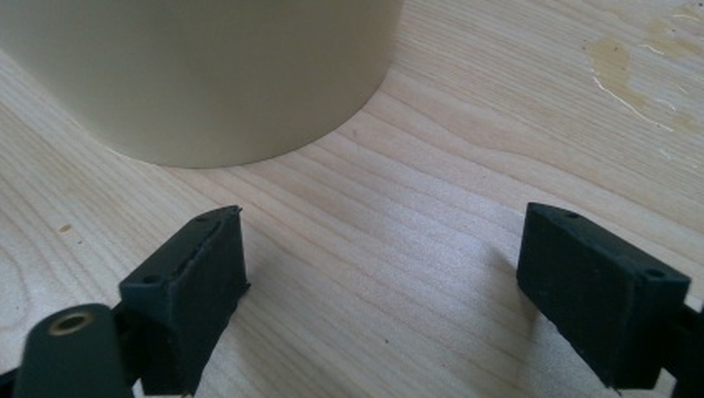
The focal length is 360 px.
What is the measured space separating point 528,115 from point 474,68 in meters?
0.029

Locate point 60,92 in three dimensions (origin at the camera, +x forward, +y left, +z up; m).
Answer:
(0.098, 0.079, 0.029)

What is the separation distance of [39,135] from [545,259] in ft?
0.536

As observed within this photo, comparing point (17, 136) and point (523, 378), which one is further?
point (17, 136)

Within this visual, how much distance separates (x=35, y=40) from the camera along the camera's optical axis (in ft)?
0.258

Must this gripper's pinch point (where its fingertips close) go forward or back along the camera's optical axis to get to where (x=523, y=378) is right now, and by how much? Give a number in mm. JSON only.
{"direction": "back", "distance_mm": 23}

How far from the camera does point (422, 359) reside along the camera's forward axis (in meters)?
0.091

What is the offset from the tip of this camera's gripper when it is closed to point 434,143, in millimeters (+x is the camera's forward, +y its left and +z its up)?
(12, -20, 26)

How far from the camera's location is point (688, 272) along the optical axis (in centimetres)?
10.2

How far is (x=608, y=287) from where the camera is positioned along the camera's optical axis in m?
0.062

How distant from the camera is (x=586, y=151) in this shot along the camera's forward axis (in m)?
0.123

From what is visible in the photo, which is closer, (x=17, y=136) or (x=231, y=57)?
(x=231, y=57)

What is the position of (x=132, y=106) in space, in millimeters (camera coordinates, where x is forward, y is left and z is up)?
(94, 57, 24)

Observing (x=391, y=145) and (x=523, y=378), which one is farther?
(x=391, y=145)

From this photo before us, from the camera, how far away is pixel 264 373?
9.0 cm

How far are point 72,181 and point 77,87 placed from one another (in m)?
0.041

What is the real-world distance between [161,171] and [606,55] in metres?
0.176

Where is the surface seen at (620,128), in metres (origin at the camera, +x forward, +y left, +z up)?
(0.127, -0.096, 0.025)

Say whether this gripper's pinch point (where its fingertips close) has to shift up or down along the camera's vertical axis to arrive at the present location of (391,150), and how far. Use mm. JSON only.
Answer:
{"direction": "up", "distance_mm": 23}

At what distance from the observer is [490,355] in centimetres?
9.2

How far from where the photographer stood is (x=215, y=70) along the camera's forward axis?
8.7cm

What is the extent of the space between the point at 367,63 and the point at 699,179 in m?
0.115

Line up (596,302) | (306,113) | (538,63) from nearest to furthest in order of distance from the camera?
(596,302)
(306,113)
(538,63)

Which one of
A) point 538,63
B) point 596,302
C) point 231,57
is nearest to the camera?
point 596,302

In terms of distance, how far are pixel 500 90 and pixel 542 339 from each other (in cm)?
8.9

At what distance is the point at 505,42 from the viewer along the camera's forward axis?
15.0cm

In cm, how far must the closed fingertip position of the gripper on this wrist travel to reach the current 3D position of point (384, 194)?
0.8
